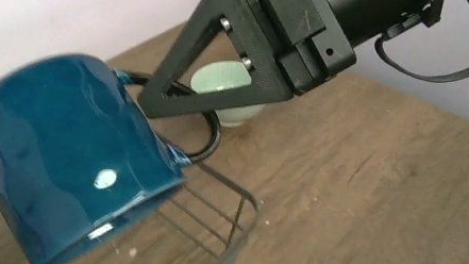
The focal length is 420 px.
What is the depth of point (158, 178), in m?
0.19
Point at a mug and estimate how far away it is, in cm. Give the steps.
Location: (69, 155)
Opposite edges: (25, 67), (120, 231)
Size in the image = sqrt((120 - 25)^2 + (231 - 67)^2) = 190 px
True size ≈ 8.7 cm
Distance = focal length * true size / size in the image = 420 * 8.7 / 190 = 19.2 cm
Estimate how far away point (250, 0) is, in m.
0.20
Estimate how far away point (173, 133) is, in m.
0.58
